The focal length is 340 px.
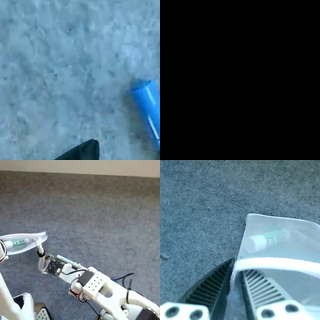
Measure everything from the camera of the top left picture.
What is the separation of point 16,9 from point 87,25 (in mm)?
24

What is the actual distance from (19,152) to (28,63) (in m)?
0.035

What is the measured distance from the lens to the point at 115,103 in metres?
0.122

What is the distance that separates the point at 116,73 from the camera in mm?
119

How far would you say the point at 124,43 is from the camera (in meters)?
0.116

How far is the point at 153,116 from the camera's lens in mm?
115

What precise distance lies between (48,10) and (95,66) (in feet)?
0.081

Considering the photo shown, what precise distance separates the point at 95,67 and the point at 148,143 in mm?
35

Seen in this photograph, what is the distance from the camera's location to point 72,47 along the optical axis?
119 millimetres

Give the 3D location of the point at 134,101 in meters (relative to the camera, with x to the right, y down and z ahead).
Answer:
(0.020, 0.008, 0.121)

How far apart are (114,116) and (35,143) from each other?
0.103 feet

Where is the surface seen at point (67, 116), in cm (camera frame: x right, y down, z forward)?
(-0.5, 1.3, 12.6)

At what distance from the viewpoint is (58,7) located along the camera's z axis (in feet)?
0.379

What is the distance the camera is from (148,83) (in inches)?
4.47

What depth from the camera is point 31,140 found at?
0.130m

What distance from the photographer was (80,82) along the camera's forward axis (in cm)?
12.2

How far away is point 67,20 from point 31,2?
1.3 cm

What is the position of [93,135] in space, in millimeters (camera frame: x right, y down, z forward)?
(5, 21, 126)
